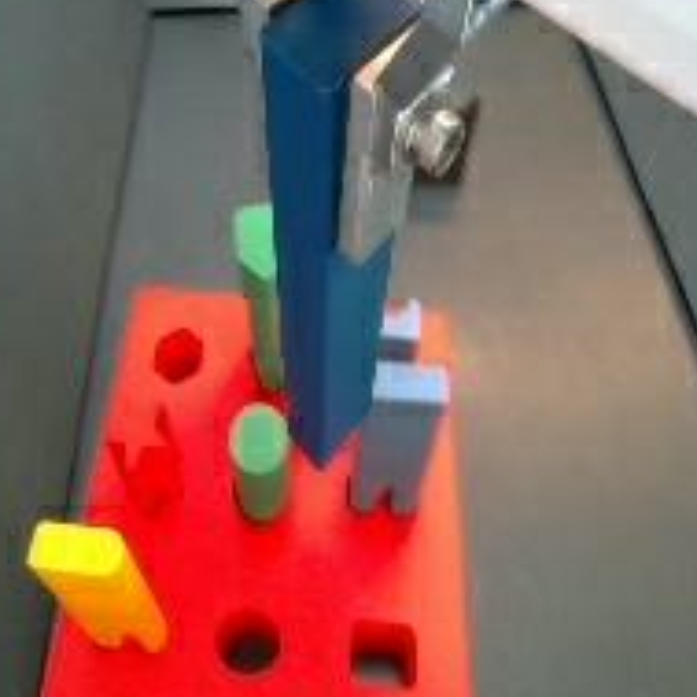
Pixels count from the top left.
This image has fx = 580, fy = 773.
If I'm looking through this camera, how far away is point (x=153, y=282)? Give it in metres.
about 0.485 m
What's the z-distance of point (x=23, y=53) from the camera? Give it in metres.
about 0.464 m
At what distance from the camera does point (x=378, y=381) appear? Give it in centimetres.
about 28.3 cm
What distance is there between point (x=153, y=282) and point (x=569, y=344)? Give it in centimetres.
about 35.0 cm
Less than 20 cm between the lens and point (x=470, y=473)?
no
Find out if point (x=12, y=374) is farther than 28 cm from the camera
yes
